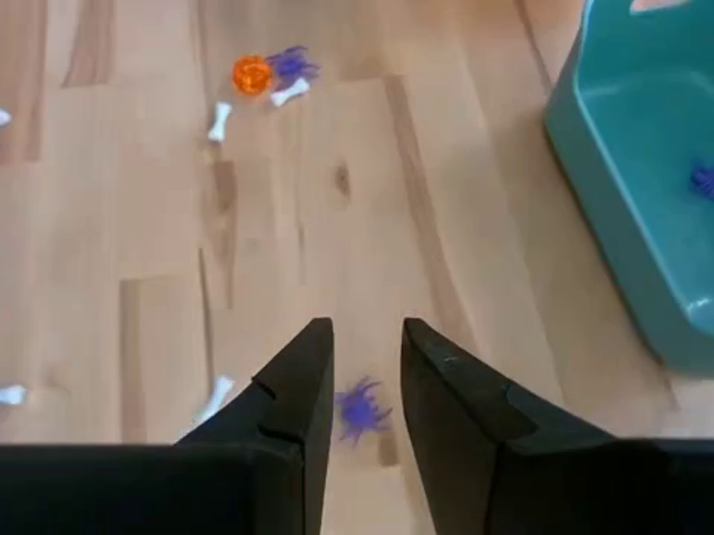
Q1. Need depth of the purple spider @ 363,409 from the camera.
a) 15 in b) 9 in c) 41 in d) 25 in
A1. b

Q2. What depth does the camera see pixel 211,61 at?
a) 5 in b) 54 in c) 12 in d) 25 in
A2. c

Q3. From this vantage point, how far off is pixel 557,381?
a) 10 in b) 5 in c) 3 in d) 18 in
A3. a

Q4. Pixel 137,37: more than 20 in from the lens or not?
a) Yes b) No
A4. b

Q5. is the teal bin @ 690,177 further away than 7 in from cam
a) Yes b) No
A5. a

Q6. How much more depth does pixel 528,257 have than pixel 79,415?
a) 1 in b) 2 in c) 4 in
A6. b

